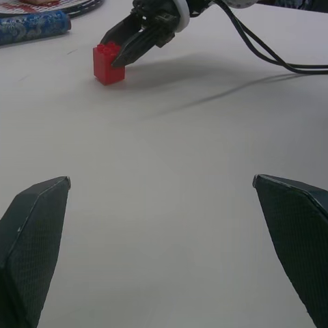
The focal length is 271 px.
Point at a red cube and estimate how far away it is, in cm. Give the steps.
Location: (108, 63)
Edge pixels: (104, 45), (112, 83)
Size in pixels = √((112 - 104)² + (83 - 45)²) = 39 px
Actual size ≈ 4.7 cm
Distance = focal length × actual size / size in pixels = 271 × 4.7 / 39 = 32.7 cm
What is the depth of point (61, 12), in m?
0.466
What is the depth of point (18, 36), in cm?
44.7
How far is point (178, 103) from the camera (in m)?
0.308
